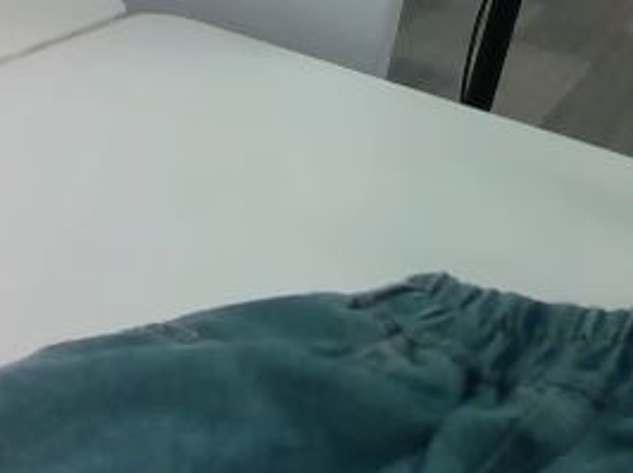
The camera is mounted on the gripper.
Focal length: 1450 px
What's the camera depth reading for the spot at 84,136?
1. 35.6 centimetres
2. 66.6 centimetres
2. 66.6 centimetres

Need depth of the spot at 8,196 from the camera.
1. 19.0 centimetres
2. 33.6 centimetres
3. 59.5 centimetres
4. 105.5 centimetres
3. 59.5 centimetres

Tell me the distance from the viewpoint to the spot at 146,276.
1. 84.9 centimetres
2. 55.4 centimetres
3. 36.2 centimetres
2. 55.4 centimetres

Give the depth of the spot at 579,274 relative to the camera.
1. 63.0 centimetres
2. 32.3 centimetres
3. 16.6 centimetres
1. 63.0 centimetres

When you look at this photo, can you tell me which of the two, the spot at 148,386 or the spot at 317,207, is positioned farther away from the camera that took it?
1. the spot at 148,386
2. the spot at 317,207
2. the spot at 317,207

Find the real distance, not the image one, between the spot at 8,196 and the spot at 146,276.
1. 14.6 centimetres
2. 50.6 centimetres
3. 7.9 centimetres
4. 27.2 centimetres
3. 7.9 centimetres

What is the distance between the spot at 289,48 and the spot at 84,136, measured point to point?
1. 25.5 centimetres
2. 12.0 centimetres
1. 25.5 centimetres

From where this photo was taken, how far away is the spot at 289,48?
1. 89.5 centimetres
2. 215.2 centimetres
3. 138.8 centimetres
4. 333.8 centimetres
1. 89.5 centimetres

